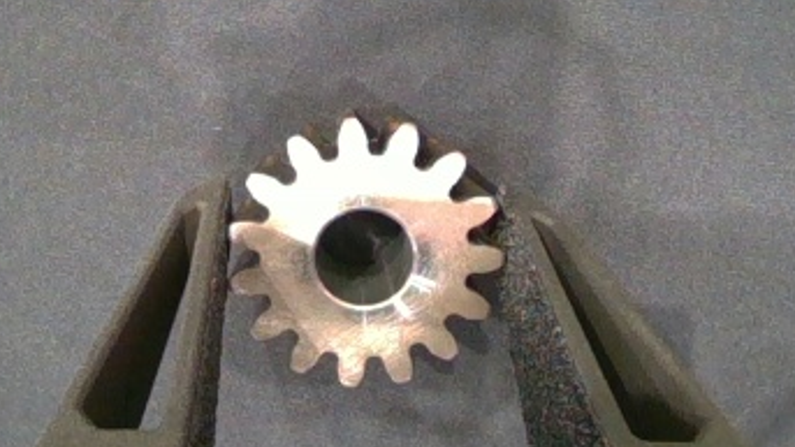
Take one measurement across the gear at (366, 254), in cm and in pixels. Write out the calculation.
Physical size ≈ 3.8 cm
Edges: (360, 123), (371, 354)
Size in the image = √((371 − 360)² + (354 − 123)²) = 231 px
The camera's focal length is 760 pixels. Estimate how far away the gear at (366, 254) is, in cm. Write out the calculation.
Distance = focal length × physical size ÷ size in the image = 760 × 3.8 ÷ 231 = 12.5 cm
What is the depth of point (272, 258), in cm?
12.1
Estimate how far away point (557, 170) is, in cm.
13.3
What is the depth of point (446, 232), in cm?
12.0
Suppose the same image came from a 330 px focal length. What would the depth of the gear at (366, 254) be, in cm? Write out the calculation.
Distance = focal length × physical size ÷ size in the image = 330 × 3.8 ÷ 231 = 5.4 cm
